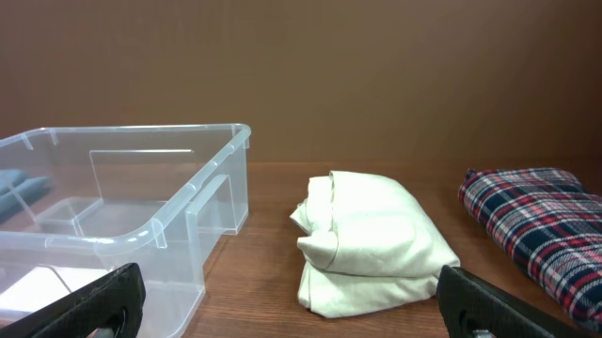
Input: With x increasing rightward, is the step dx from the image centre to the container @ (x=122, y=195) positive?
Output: no
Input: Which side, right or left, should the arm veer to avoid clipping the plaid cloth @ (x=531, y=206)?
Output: left
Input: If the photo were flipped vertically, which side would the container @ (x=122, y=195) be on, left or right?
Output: left
